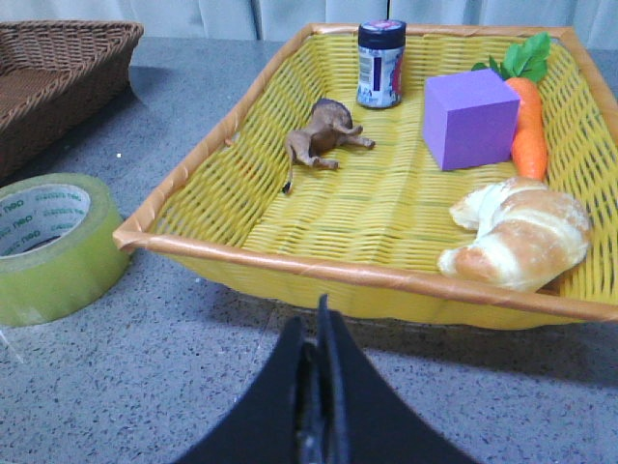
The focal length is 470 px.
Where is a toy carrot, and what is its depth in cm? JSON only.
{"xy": [530, 127], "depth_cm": 40.4}
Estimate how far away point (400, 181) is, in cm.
40.5
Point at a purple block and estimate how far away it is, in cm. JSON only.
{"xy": [470, 118], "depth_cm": 38.1}
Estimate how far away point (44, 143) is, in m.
0.49
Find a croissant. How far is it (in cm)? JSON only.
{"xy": [517, 235], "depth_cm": 27.1}
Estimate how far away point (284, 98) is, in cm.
46.2
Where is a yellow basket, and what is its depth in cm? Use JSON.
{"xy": [319, 274], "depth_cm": 23.8}
